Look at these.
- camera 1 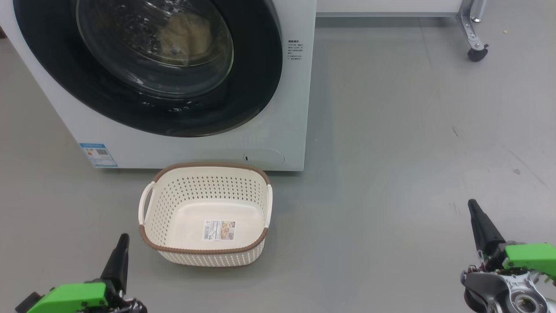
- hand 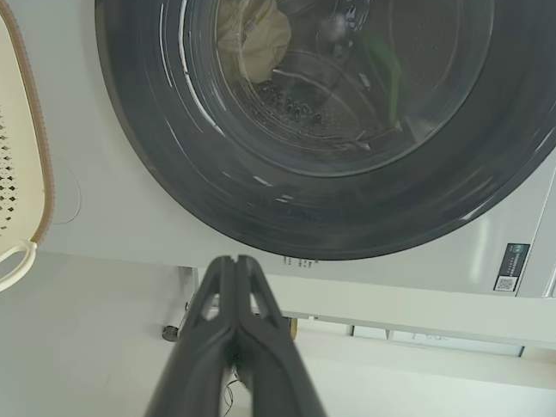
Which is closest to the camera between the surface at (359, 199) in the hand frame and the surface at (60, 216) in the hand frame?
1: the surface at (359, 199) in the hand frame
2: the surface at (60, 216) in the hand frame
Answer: 1
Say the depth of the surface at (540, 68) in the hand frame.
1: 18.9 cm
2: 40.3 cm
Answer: 2
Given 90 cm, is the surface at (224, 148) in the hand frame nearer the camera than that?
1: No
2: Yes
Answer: 2
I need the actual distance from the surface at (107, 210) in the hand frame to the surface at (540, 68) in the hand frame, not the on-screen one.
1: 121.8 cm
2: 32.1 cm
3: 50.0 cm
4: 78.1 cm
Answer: 3
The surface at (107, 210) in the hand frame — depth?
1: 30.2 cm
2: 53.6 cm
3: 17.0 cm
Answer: 2
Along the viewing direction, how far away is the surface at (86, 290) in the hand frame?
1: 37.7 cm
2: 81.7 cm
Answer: 2
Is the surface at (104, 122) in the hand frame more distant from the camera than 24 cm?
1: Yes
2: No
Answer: 1
